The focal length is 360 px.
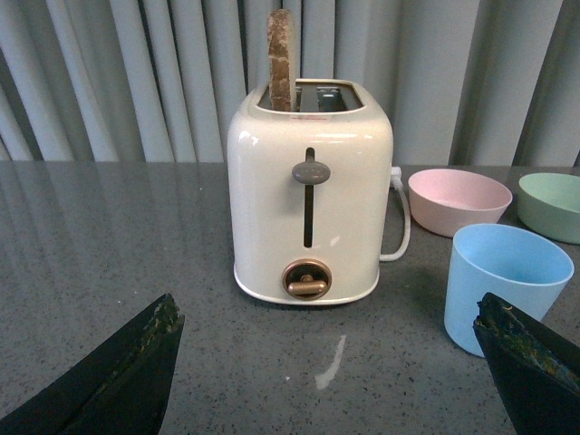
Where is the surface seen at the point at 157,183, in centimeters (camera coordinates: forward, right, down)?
(54.3, -19.9, -5.9)

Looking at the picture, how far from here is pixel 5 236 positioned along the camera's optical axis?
41.5 centimetres

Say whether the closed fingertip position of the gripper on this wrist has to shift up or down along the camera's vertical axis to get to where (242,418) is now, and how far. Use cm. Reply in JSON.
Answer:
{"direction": "down", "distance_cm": 10.3}

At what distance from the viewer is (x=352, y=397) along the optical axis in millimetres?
241

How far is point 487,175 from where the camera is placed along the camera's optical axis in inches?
22.75

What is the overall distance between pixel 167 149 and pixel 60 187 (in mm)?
171

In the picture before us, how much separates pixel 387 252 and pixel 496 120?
360mm

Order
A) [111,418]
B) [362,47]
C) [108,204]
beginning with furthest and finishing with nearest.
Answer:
[362,47]
[108,204]
[111,418]

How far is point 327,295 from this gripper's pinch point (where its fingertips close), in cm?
19.9

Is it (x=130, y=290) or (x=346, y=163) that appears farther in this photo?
(x=130, y=290)

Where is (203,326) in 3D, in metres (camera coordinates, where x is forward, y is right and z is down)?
(0.295, -0.070, 0.085)

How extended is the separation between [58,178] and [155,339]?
1.923 feet

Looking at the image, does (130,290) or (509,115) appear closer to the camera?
(130,290)

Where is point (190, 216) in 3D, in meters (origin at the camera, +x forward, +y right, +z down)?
(0.456, -0.125, -0.008)

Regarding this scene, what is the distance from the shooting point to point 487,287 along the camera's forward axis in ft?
0.76

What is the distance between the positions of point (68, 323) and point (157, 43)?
1.339 feet

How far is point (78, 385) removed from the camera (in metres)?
0.07

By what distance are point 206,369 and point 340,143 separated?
0.606 feet

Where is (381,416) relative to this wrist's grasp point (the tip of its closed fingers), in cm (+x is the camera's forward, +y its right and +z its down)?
(12.8, 5.0, 10.3)

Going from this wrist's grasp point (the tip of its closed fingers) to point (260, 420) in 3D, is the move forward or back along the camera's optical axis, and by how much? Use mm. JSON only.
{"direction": "forward", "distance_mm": 126}

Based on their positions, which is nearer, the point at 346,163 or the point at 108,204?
the point at 346,163

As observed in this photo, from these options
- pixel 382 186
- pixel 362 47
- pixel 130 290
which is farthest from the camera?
pixel 362 47

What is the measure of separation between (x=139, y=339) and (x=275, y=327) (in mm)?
226

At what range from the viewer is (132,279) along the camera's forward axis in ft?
1.14

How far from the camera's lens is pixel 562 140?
1.935 ft

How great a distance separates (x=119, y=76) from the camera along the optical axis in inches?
22.39

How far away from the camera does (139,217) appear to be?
0.46 meters
